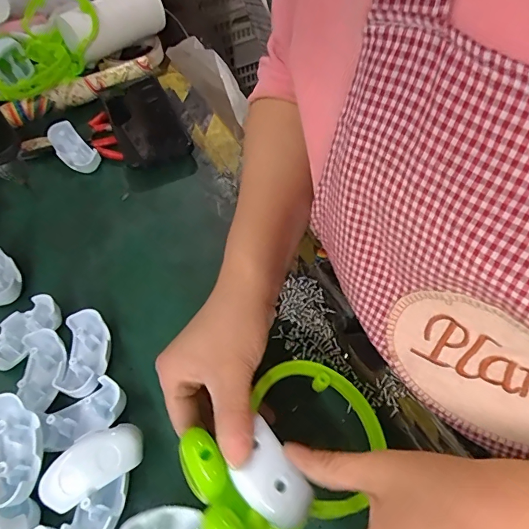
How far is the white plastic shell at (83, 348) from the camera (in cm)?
33.3
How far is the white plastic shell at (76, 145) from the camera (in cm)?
48.2
